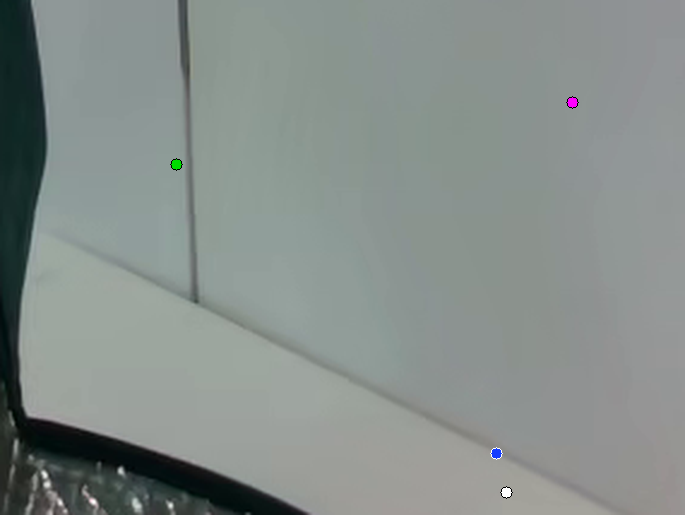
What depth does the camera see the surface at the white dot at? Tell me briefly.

Depth: 434 millimeters.

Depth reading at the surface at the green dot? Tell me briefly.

548 millimeters from the camera.

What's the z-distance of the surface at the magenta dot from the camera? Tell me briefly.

Looks like 389 millimeters.

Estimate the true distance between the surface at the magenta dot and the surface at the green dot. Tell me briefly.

I'd say 201 millimeters.

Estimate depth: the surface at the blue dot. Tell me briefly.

The surface at the blue dot sits about 455 millimeters away.

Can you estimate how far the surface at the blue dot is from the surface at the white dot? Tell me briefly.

They're about 22 millimeters apart.

